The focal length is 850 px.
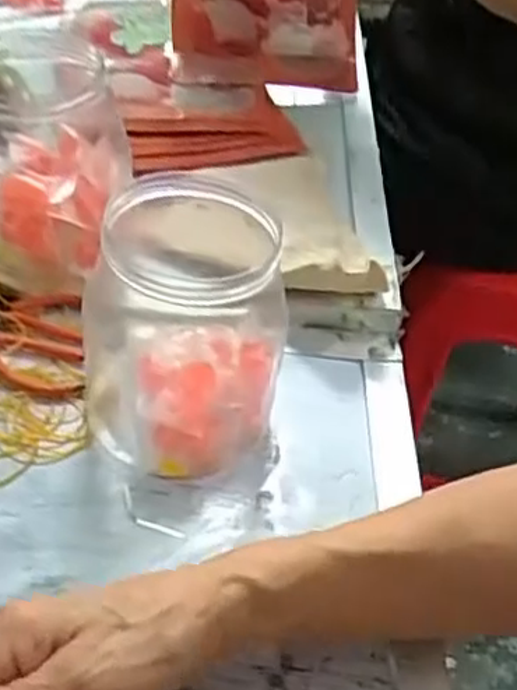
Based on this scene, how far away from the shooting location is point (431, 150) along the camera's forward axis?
85.4 cm

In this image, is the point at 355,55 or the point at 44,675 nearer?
the point at 44,675

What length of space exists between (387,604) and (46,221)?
0.294 m

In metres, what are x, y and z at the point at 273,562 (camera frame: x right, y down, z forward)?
(0.006, 0.089, 0.343)

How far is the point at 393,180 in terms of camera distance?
89.2 centimetres

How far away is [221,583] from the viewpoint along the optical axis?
33.2cm

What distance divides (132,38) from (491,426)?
83.4 centimetres

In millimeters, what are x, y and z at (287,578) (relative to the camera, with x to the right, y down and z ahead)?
(12, 95, 339)

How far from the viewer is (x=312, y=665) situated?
0.376 meters

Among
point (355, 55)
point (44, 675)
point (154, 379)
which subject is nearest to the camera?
point (44, 675)

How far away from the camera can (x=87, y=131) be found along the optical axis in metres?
0.517

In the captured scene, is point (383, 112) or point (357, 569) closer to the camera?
point (357, 569)

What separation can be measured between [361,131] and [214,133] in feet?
0.421

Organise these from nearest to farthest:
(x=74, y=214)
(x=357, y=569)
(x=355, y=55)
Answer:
(x=357, y=569)
(x=74, y=214)
(x=355, y=55)

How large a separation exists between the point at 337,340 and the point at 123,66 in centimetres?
32.8

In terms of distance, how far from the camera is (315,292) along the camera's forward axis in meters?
0.541

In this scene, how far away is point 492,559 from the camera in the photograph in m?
0.354

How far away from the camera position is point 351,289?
53.0 cm

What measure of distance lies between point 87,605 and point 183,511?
0.122 metres

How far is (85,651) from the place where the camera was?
11.82 inches

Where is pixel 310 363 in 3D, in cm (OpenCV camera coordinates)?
(3.3, 1.2, 52.7)

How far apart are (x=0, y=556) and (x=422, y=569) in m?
0.204
